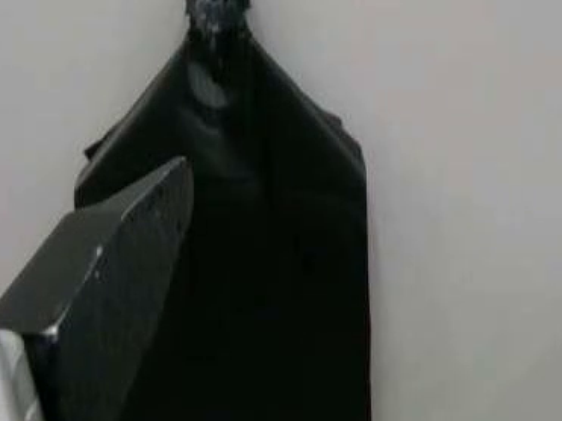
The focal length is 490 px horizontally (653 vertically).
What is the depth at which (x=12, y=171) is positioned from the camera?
24.30 inches

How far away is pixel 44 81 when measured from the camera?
58.5 centimetres

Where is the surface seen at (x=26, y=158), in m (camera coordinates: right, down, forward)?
(-0.290, -0.047, 0.610)

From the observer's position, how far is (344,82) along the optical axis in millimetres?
525

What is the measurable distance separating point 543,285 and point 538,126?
13.9 centimetres

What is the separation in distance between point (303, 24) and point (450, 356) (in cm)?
33.4

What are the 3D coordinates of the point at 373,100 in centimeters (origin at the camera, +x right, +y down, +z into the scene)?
(10.0, -8.9, 52.4)

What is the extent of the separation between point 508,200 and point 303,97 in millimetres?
242

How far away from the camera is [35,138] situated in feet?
1.977

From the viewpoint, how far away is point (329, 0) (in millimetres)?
509

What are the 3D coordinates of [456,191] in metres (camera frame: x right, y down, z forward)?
(0.195, -0.015, 0.530)

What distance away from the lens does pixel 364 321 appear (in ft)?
1.764

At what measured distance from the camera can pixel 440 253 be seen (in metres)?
0.550

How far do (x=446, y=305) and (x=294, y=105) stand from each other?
0.822 feet

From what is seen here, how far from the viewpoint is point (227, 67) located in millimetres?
495

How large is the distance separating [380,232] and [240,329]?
0.178 metres

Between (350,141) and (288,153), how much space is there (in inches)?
2.56

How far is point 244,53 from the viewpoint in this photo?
1.598ft
